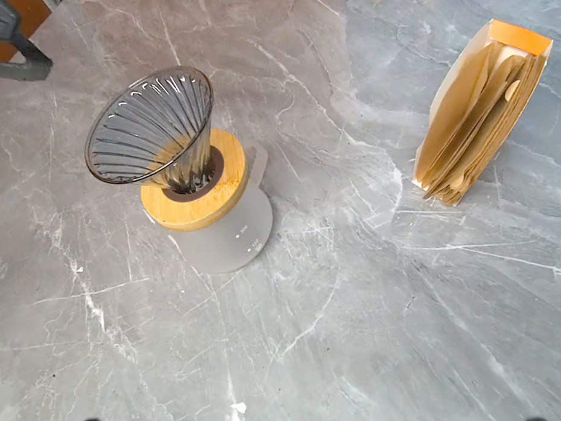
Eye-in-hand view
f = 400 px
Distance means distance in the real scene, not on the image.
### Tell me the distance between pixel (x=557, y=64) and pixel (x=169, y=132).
Roughly 17.2 in in a straight line.

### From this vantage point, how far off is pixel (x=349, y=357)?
Approximately 13.7 in.

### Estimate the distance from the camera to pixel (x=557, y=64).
That's 17.4 in.

